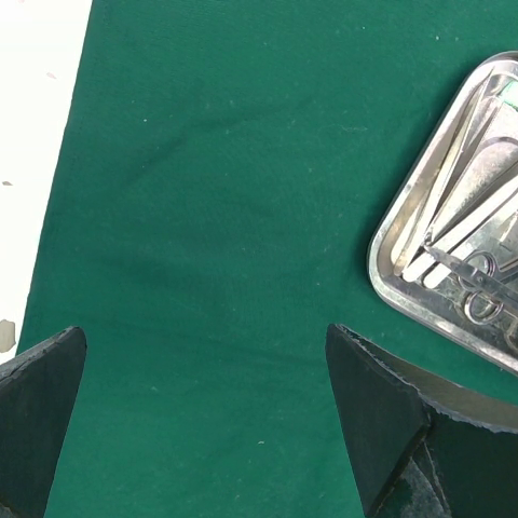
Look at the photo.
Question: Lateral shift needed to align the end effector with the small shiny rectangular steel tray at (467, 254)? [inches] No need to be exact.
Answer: Right 6 in

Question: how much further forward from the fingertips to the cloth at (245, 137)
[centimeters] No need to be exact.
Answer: 12 cm

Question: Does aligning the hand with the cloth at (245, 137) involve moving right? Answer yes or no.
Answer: Yes

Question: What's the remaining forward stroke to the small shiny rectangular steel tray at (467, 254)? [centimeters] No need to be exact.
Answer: 10 cm

